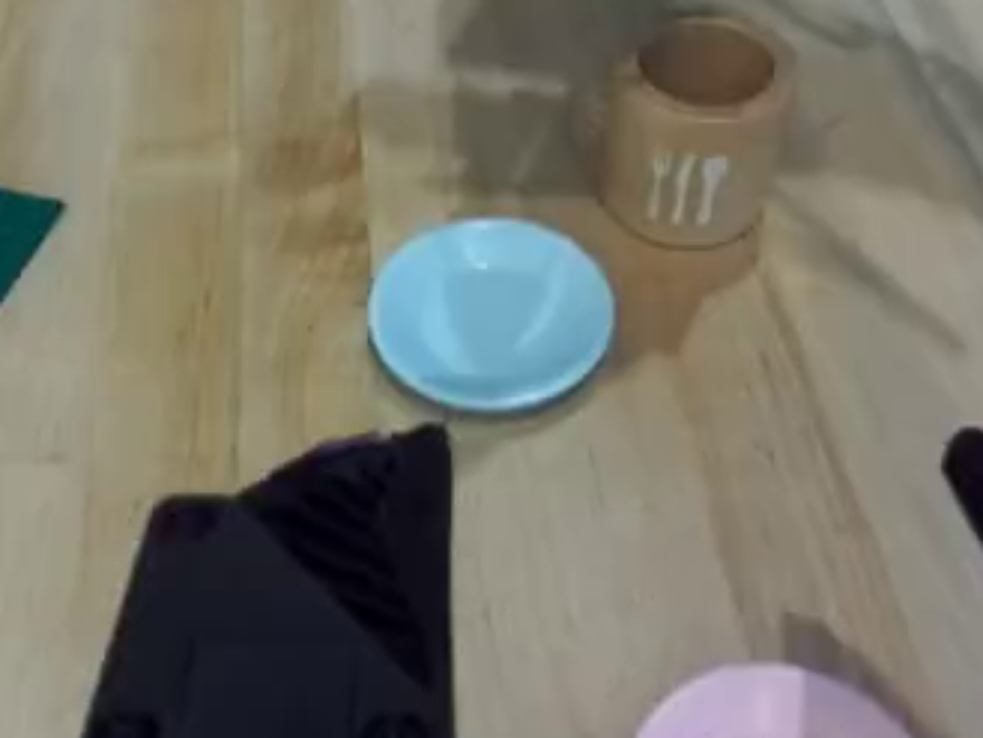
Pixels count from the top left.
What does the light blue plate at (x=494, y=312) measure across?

0.080 metres.

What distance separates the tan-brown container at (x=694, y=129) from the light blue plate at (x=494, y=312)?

0.086 metres.

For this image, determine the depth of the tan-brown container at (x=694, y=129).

0.339 metres.

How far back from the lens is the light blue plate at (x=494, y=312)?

0.360 metres.

